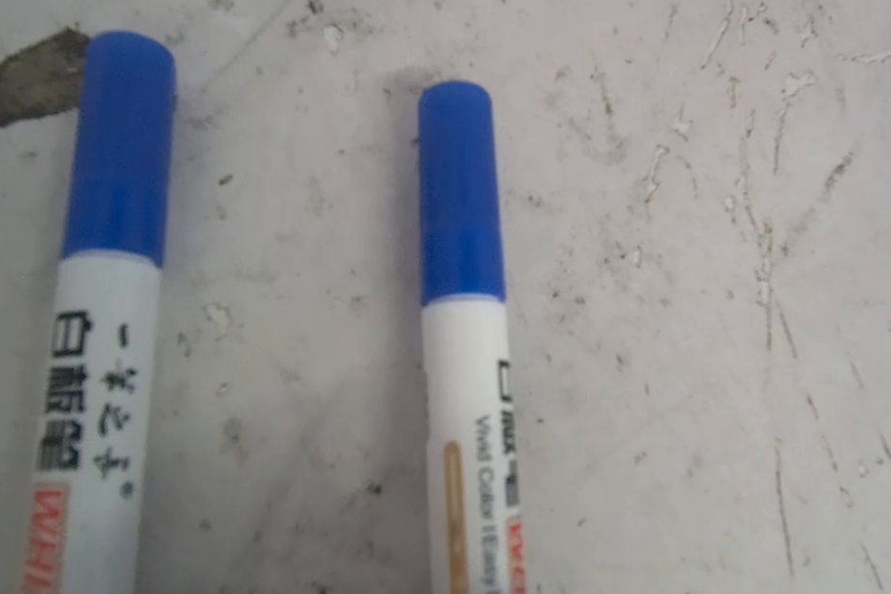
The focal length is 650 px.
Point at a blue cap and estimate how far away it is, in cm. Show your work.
Location: (119, 165)
Endpoints: (112, 249), (132, 33)
Size in the image = √((132 - 112)² + (249 - 33)²) = 217 px
Real size ≈ 3.3 cm
Distance = focal length · real size / size in the image = 650 · 3.3 / 217 = 9.9 cm
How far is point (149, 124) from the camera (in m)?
0.101
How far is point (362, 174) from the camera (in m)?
0.117
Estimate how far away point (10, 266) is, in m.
0.102
